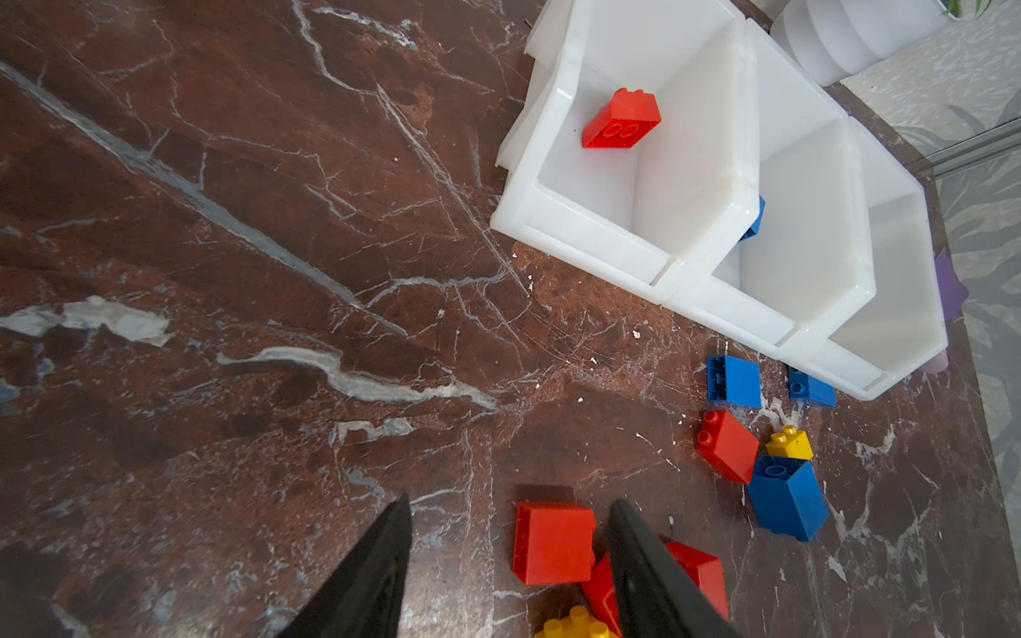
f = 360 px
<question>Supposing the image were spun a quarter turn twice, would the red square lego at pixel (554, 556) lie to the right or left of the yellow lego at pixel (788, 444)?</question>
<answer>right</answer>
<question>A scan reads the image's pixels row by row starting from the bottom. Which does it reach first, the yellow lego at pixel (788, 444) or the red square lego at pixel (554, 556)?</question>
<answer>the red square lego</answer>
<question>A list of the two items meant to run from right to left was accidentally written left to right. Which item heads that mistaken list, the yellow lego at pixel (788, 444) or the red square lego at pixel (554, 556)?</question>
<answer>the red square lego</answer>
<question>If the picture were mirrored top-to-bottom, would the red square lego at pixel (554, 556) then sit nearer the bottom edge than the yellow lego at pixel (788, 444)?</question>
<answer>no</answer>
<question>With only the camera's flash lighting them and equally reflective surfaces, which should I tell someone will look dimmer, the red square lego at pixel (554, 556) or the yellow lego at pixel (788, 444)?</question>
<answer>the yellow lego</answer>
